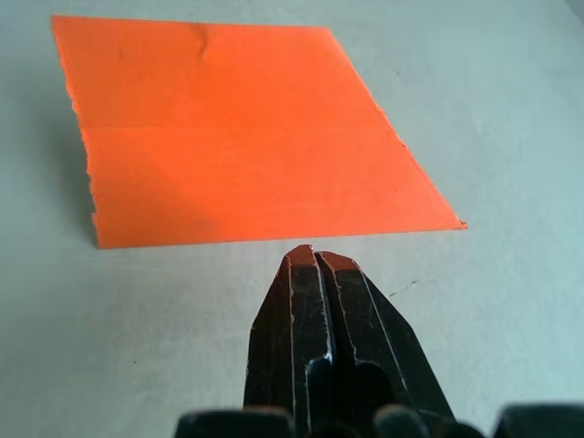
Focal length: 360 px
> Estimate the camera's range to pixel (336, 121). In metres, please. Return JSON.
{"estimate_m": 0.16}
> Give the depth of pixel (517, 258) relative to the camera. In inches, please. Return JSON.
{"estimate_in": 6}
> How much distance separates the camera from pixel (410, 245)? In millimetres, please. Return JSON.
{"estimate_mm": 150}
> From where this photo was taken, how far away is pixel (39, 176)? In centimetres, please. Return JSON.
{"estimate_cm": 13}
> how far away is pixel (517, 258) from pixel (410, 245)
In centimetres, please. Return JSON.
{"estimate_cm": 5}
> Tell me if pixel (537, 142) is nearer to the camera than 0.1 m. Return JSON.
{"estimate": false}
